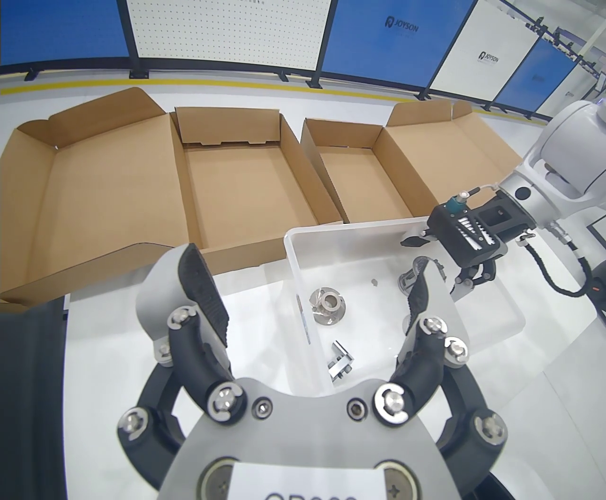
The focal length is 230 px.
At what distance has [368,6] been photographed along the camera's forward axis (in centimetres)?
147.7

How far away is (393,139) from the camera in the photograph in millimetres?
525

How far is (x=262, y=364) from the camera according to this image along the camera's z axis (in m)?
0.287

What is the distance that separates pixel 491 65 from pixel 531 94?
1355mm

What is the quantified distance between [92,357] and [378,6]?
7.830 feet

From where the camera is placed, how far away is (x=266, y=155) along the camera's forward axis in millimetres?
494

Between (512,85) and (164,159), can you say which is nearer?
(164,159)

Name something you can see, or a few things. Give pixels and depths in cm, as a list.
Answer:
- flanged hub (327,306): 34.2 cm
- small metal bracket (341,365): 28.5 cm

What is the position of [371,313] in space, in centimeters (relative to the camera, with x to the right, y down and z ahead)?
(11.1, 9.7, 35.6)

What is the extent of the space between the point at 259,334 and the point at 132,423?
9.75 inches

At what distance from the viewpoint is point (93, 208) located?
30.9 cm

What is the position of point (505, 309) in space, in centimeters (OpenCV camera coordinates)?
(28.2, 8.0, 29.8)

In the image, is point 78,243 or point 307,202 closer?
point 78,243

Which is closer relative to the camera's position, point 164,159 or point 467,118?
point 164,159

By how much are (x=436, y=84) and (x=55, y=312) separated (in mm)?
3338

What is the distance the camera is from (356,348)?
1.053ft

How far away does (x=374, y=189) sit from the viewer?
1.690 ft

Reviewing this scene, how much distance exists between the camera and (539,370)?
0.358 m
